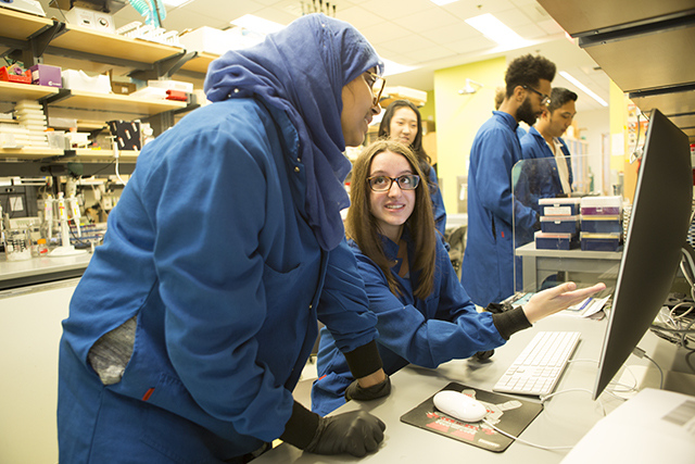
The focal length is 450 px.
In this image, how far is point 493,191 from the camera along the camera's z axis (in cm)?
229

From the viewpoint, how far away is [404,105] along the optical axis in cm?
275

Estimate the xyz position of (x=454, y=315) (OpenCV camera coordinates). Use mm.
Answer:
(334, 261, 1411)

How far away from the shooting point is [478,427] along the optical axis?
836 mm

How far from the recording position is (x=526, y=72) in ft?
7.94

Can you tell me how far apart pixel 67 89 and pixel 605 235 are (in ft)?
10.7

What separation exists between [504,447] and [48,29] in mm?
3569

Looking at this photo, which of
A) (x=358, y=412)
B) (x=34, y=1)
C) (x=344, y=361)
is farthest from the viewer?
(x=34, y=1)

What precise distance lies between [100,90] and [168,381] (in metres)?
3.18

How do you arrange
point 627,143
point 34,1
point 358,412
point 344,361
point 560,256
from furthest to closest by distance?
point 627,143 > point 34,1 > point 560,256 > point 344,361 > point 358,412

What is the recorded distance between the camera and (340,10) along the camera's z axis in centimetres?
531

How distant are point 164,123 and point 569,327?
3.63m

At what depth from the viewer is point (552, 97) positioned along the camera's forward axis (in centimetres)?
285

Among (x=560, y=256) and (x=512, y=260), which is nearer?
(x=560, y=256)

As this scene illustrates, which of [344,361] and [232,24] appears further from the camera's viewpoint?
[232,24]

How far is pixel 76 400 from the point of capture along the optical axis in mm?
731

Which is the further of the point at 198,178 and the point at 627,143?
the point at 627,143

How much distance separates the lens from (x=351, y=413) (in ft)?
2.73

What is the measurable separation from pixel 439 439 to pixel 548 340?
0.60 meters

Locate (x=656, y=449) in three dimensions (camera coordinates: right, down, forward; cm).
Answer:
(32, 23, 47)

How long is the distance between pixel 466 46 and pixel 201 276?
707cm

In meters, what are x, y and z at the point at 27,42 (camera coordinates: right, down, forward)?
(-2.18, -1.29, 3.08)

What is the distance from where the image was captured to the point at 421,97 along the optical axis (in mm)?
5309
